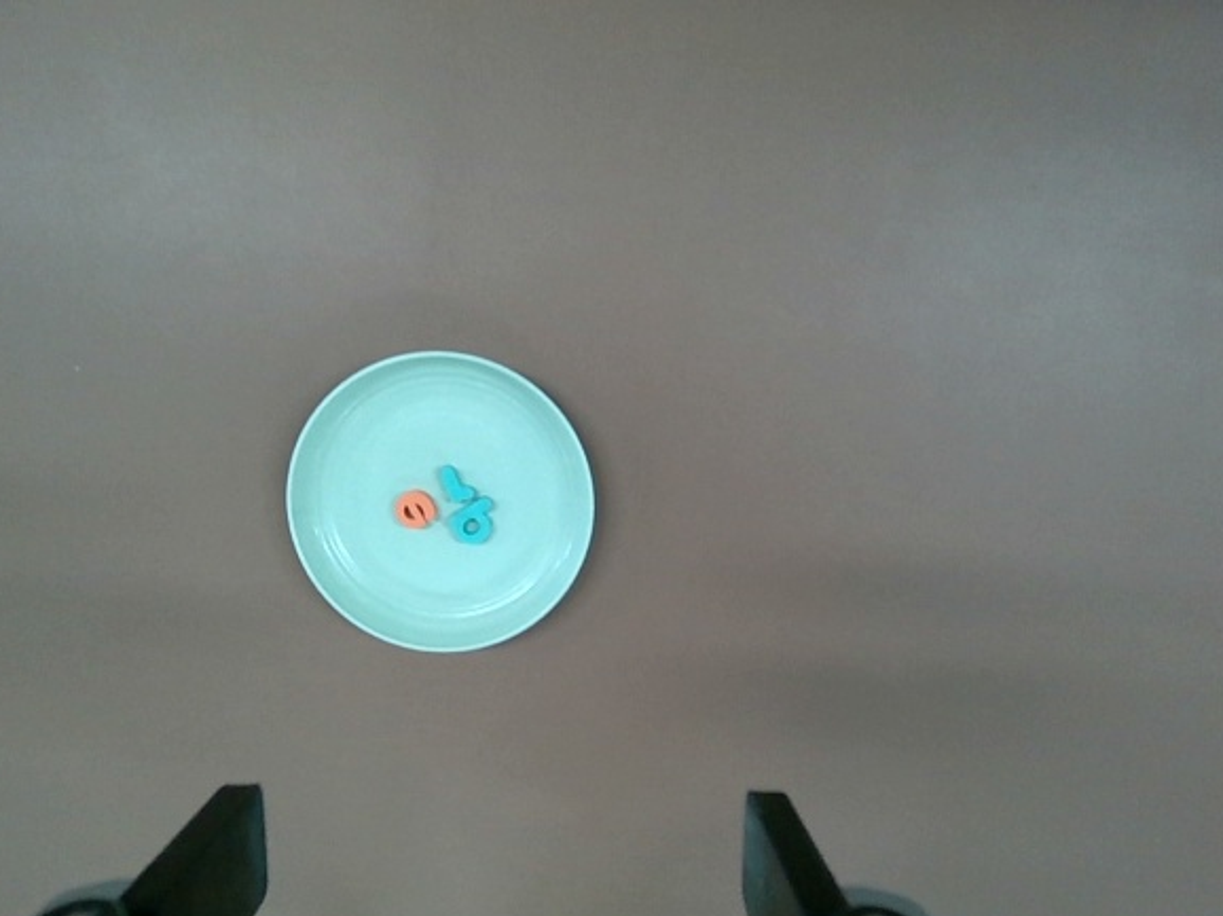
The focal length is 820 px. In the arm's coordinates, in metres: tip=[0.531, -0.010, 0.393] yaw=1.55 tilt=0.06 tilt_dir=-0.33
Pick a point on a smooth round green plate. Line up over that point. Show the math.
Smooth round green plate: at (417, 413)
Going straight down, the gripper lands at: (554, 499)
Gap right in the image ≈ -0.088 m
Gap up in the image ≈ 0.057 m
Image right, in the arm's axes = (cos(yaw), sin(yaw)) = (cos(1.55), sin(1.55)) = (0.021, 1.000)
Image up, in the arm's axes = (-sin(yaw), cos(yaw)) = (-1.000, 0.021)
Move = gap right · image right + gap up · image up = -0.088 · (0.021, 1.000) + 0.057 · (-1.000, 0.021) = (-0.059, -0.087) m
Target = tip + move = (0.531, -0.010) + (-0.059, -0.087) = (0.472, -0.097) m
Length of the move = √((-0.059)² + (-0.087)²) = 0.105 m
Lined up before moving (within 0.02 m)? 0.105 ≥ 0.02, so no
